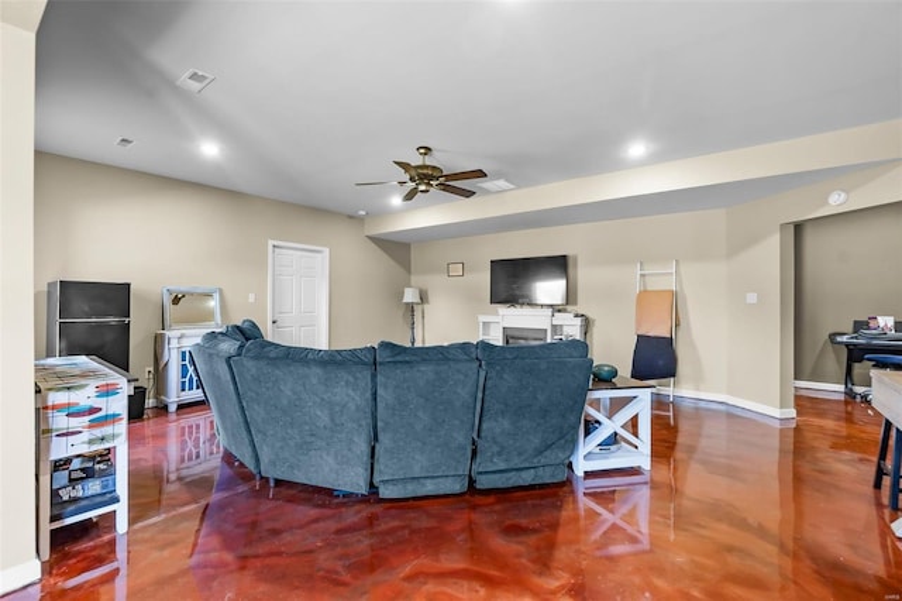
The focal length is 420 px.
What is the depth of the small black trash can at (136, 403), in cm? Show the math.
Edge pixels: (137, 385), (136, 419)
True size ≈ 33.3 cm
Apparent size = √((137 - 136)² + (419 - 385)²) = 34 px
Distance = focal length · true size / apparent size = 420 · 33.3 / 34 = 411.4 cm
